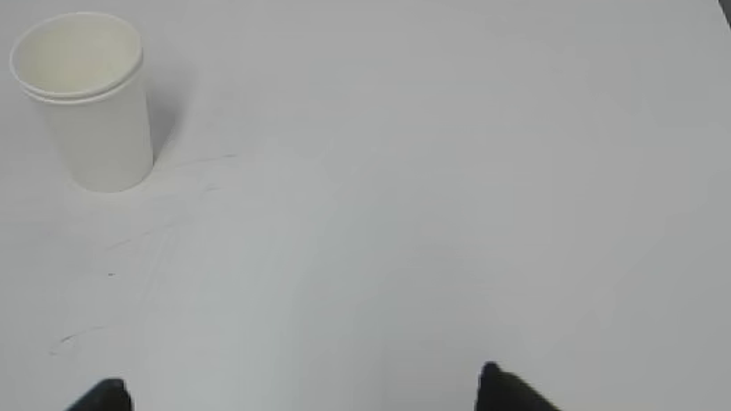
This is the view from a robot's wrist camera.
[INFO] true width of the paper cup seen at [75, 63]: 6.1 cm
